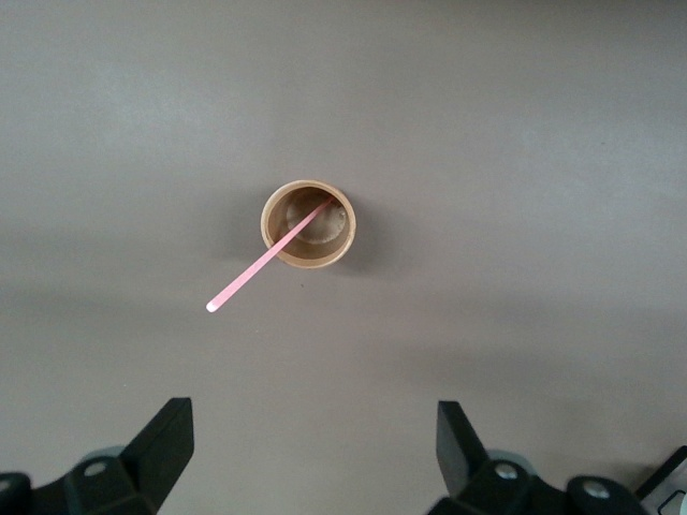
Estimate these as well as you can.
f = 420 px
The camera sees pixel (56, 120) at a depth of 47.5 centimeters.
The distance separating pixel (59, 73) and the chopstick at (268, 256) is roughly 36.2 centimeters.
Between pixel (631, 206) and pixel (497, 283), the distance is 18.1 centimeters.
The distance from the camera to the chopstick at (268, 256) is 33.2 centimeters.
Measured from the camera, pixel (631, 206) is 48.8 centimeters away.
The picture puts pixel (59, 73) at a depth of 46.6 centimeters.
